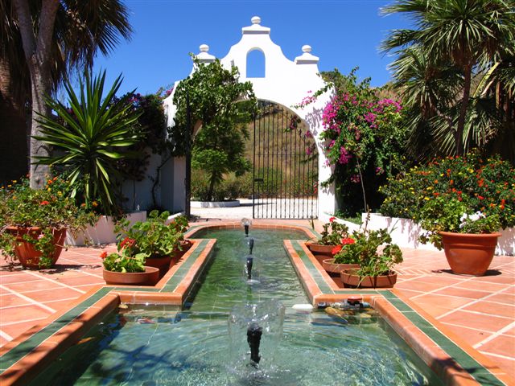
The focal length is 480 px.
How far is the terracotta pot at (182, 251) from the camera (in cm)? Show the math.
Opposite edges: (190, 240), (172, 260)
True span ≈ 36.0 cm
Span in the image = √((190 - 172)² + (260 - 240)²) = 27 px
Depth = focal length · true span / span in the image = 480 · 36.0 / 27 = 640.0 cm
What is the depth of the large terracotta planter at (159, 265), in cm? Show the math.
Opposite edges: (145, 264), (170, 264)
True span ≈ 28.5 cm
Span in the image = 170 - 145 = 25 px
Depth = focal length · true span / span in the image = 480 · 28.5 / 25 = 547.2 cm
